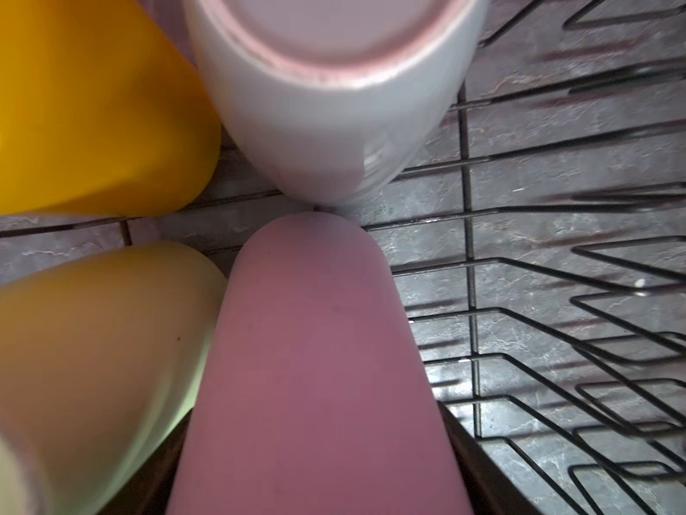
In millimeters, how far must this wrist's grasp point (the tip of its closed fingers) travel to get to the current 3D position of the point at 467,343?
137

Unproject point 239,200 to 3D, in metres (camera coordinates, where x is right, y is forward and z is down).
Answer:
(-0.063, 0.168, -0.032)

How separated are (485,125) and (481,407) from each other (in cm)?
16.9

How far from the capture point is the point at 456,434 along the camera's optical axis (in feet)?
0.29

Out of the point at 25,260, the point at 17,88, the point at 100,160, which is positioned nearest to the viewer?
the point at 17,88

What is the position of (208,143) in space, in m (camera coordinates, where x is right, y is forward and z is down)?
(-0.061, 0.125, -0.048)

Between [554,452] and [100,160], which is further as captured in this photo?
[554,452]

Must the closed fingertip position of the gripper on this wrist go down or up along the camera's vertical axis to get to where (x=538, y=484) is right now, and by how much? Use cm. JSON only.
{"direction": "down", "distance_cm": 9.5}

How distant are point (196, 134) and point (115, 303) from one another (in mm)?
67

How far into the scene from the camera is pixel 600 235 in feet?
0.64

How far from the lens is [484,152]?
17.9 centimetres

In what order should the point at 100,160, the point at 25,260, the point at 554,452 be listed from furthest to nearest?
the point at 554,452 > the point at 25,260 > the point at 100,160

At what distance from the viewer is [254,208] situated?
0.17 meters

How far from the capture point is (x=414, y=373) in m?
0.08

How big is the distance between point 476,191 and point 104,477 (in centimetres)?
20.1

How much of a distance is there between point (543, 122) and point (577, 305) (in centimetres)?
10.8

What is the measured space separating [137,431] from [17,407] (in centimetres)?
3.1

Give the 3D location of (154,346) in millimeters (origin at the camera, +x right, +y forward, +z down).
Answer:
(-63, 90, 28)

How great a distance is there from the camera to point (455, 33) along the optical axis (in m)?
0.05

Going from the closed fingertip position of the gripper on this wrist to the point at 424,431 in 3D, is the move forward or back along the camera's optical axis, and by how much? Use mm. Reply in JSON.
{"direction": "back", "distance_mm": 26}

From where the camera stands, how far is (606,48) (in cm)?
17.7

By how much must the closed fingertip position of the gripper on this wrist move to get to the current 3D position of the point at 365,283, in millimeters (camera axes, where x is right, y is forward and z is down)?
(18, 3, -42)

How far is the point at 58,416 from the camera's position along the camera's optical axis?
0.06 m

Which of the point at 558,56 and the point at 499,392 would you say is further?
the point at 499,392

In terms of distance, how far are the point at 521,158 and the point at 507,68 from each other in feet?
0.15

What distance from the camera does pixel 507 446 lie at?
21.2cm

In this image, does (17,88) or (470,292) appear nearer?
(17,88)
